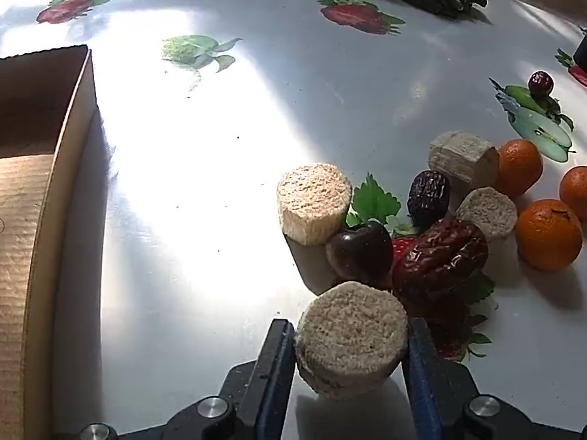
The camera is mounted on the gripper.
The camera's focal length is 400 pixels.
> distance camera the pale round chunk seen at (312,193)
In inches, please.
6.1
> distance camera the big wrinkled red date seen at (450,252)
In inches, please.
5.9
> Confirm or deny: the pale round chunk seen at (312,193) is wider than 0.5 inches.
yes
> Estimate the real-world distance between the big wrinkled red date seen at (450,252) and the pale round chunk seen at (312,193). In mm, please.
58
